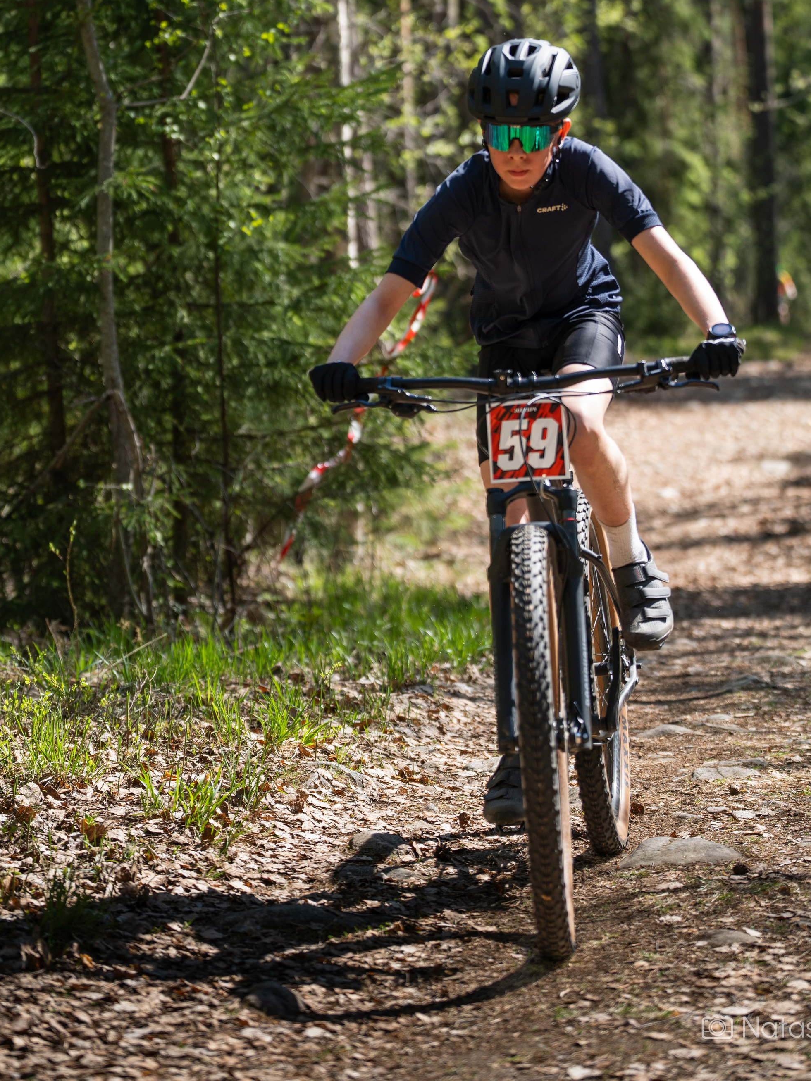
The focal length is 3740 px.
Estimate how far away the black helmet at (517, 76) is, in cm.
684.0
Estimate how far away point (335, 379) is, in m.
6.697
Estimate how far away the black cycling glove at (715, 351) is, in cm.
673.0
